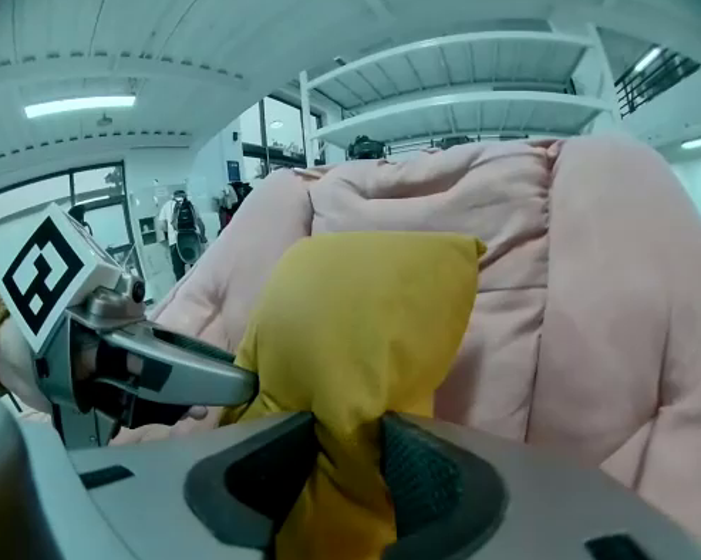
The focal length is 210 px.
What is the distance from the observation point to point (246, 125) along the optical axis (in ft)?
13.658

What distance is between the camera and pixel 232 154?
12.914ft

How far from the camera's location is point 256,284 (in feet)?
1.056

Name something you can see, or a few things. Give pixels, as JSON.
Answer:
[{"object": "backrest", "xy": [579, 275]}]

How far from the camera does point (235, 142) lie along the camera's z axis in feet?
12.940

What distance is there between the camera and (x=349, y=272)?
0.130 meters

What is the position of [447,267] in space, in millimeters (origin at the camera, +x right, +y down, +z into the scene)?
(61, -9, 131)

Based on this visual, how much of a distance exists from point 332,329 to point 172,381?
0.101 metres

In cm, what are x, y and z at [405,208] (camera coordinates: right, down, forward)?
(7.1, -9.3, 27.0)

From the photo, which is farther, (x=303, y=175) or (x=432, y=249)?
(x=303, y=175)

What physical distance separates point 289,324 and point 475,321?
0.198 meters

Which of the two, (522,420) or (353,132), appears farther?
(353,132)

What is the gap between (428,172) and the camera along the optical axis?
0.262 metres

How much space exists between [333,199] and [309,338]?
0.268 meters

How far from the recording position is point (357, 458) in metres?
0.092

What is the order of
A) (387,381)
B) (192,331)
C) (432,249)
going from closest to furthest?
(387,381) < (432,249) < (192,331)

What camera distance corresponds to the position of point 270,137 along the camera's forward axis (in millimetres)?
4652

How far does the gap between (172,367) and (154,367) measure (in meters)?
0.011
